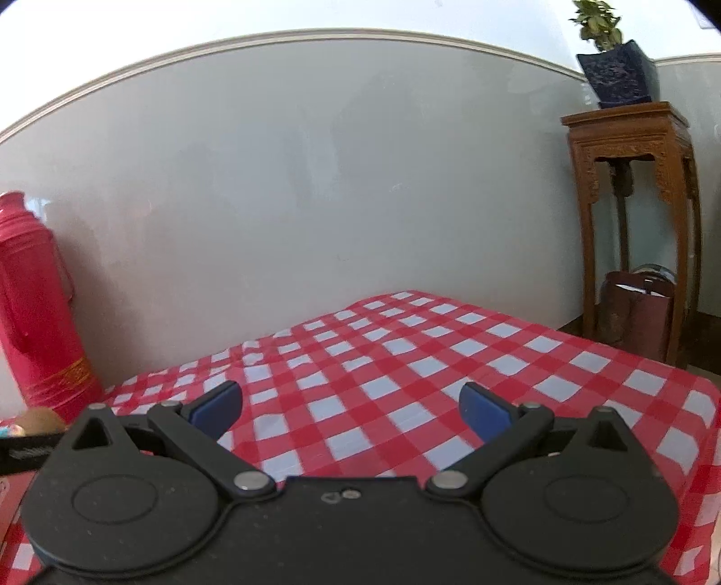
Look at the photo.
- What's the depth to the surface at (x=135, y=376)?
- 46.4 centimeters
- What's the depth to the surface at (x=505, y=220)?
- 70.3 centimeters
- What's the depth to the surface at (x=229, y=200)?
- 50.6 centimeters
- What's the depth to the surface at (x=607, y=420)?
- 6.9 centimeters
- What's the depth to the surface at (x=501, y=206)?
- 69.3 centimeters
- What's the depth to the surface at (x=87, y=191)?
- 41.1 centimeters
